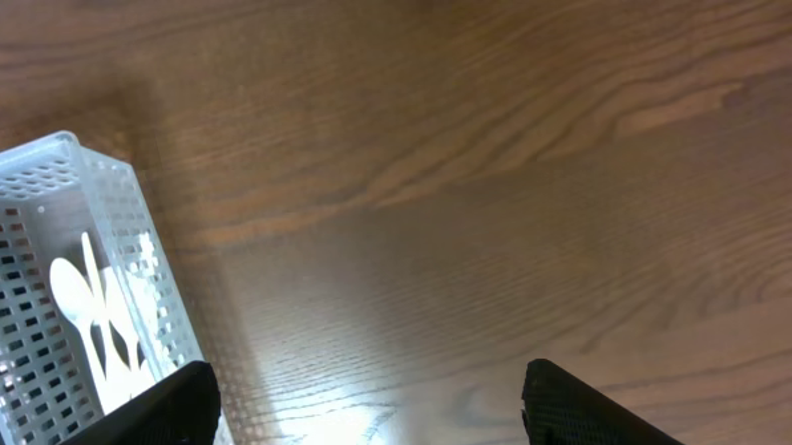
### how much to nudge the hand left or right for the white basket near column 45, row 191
left: 10.9 inches

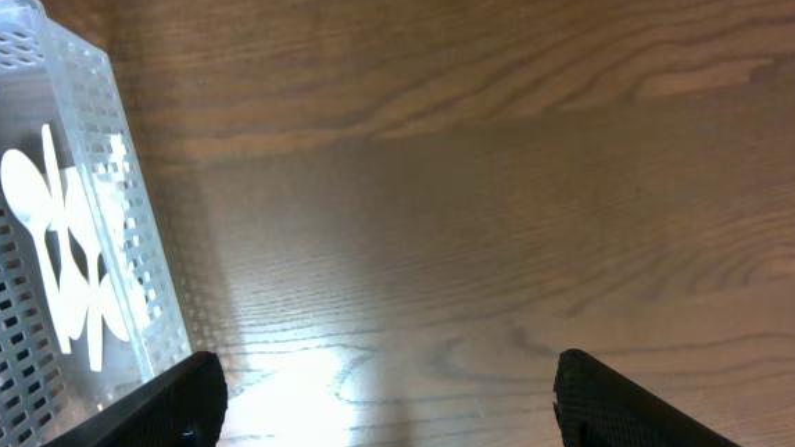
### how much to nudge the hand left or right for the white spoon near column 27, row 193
left: 10.7 inches

